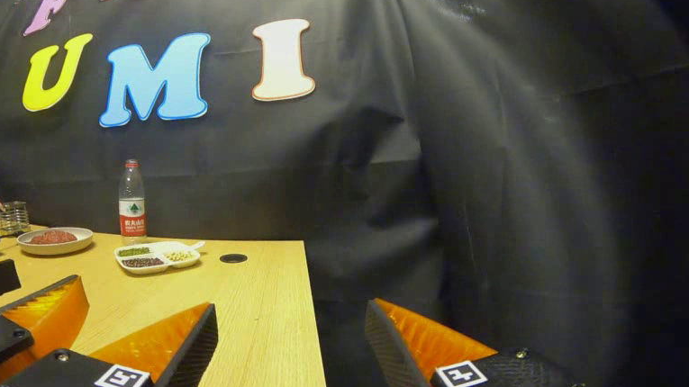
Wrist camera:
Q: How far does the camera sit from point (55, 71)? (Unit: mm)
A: 501 millimeters
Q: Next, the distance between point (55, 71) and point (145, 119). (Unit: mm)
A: 481 millimeters
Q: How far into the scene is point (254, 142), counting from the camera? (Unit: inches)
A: 26 inches
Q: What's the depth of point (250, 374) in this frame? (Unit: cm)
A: 19 centimeters
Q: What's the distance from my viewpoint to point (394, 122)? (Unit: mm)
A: 655 millimeters
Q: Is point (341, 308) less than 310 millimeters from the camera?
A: no
